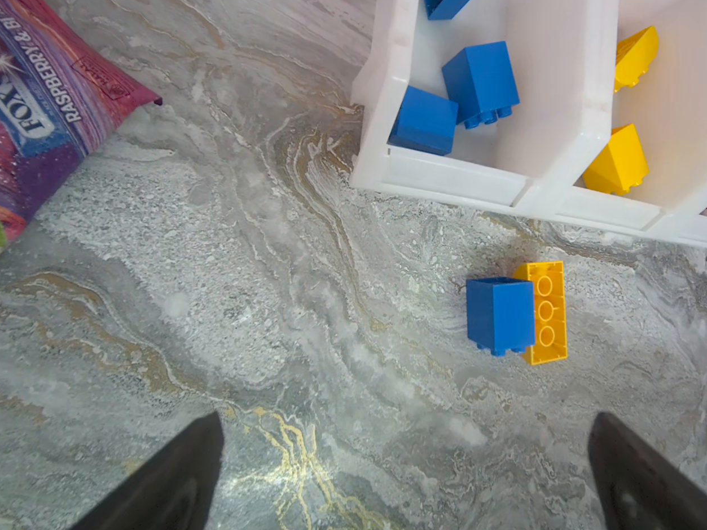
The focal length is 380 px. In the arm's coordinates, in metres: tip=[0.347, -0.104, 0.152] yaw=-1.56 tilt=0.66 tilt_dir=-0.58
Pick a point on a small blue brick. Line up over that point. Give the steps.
Small blue brick: pixel (422, 131)
Where the gripper would land: (312, 325)
Gap right in the picture ≈ 0.063 m
Gap up in the picture ≈ 0.110 m
Picture right, in the arm's axes = (cos(yaw), sin(yaw)) = (cos(-1.56), sin(-1.56)) = (0.011, -1.000)
Picture up, in the arm's axes = (-sin(yaw), cos(yaw)) = (1.000, 0.011)
Move = gap right × picture right + gap up × picture up = 0.063 × (0.011, -1.000) + 0.110 × (1.000, 0.011) = (0.111, -0.062) m
Goal = tip + move = (0.347, -0.104) + (0.111, -0.062) = (0.458, -0.166) m
Length of the move = √(0.111² + (-0.062)²) = 0.127 m
Already lined up (within 0.02 m)? 0.127 ≥ 0.02, so no
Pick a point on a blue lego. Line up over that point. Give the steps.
Blue lego: pixel (497, 297)
Where the gripper would land: (312, 325)
Gap right in the picture ≈ 0.108 m
Gap up in the picture ≈ 0.013 m
Picture right, in the arm's axes = (cos(yaw), sin(yaw)) = (cos(-1.56), sin(-1.56)) = (0.011, -1.000)
Picture up, in the arm's axes = (-sin(yaw), cos(yaw)) = (1.000, 0.011)
Move = gap right × picture right + gap up × picture up = 0.108 × (0.011, -1.000) + 0.013 × (1.000, 0.011) = (0.014, -0.108) m
Goal = tip + move = (0.347, -0.104) + (0.014, -0.108) = (0.361, -0.212) m
Length of the move = √(0.014² + (-0.108)²) = 0.109 m
Already lined up (within 0.02 m)? 0.109 ≥ 0.02, so no
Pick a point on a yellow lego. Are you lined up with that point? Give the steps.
Yellow lego: pixel (543, 274)
Where the gripper would land: (312, 325)
Gap right in the picture ≈ 0.159 m
Gap up in the picture ≈ 0.023 m
Picture right, in the arm's axes = (cos(yaw), sin(yaw)) = (cos(-1.56), sin(-1.56)) = (0.011, -1.000)
Picture up, in the arm's axes = (-sin(yaw), cos(yaw)) = (1.000, 0.011)
Move = gap right × picture right + gap up × picture up = 0.159 × (0.011, -1.000) + 0.023 × (1.000, 0.011) = (0.025, -0.159) m
Goal = tip + move = (0.347, -0.104) + (0.025, -0.159) = (0.372, -0.263) m
Length of the move = √(0.025² + (-0.159)²) = 0.161 m
Lined up (within 0.02 m)? 0.161 ≥ 0.02, so no
